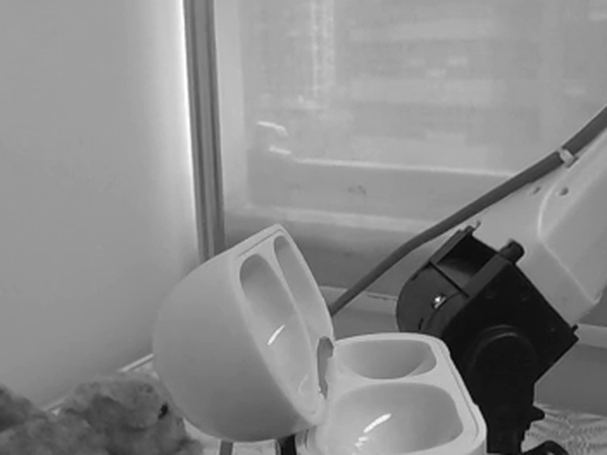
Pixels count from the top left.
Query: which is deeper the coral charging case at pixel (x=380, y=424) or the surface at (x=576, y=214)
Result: the surface at (x=576, y=214)
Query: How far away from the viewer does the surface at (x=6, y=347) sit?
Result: The surface at (x=6, y=347) sits about 0.835 m away.
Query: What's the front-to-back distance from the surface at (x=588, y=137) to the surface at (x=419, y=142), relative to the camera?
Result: The surface at (x=419, y=142) is 0.571 m farther back.
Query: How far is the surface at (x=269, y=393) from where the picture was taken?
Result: The camera is 0.068 m from the surface at (x=269, y=393).
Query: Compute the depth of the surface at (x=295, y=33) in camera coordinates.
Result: It's roughly 0.952 m from the lens.
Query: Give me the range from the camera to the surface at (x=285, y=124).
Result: I'd say 0.996 m.
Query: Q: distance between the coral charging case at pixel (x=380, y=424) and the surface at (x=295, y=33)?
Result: I get 0.922 m.
